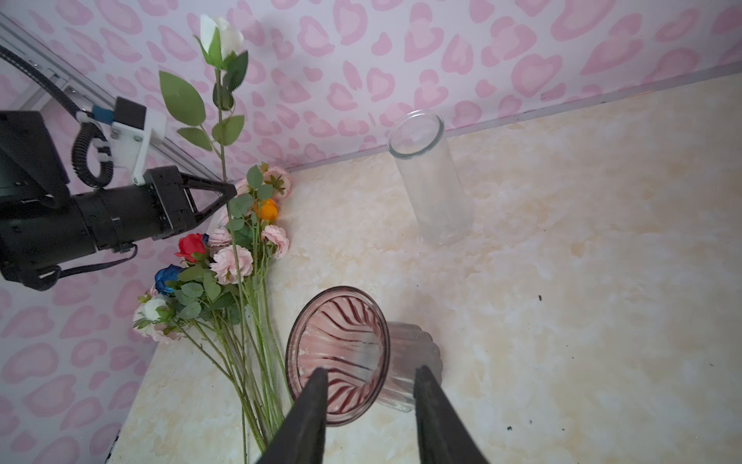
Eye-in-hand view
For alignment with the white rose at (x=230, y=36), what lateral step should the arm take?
7.2 in left
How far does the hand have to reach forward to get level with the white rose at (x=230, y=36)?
About 14.5 in
